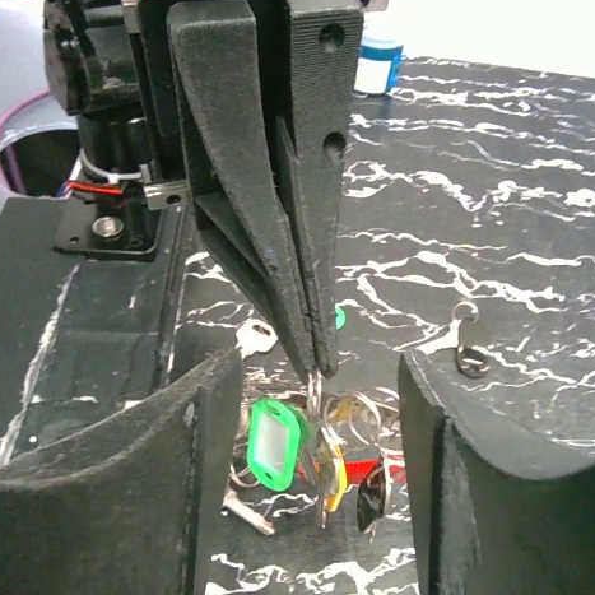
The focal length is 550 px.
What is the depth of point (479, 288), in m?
0.422
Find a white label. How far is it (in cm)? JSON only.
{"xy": [373, 69], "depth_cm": 56.9}
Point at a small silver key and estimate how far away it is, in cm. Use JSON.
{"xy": [264, 528], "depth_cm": 28.1}
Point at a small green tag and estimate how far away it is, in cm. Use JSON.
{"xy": [275, 436], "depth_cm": 21.1}
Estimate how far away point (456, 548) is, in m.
0.076
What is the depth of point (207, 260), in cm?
39.6
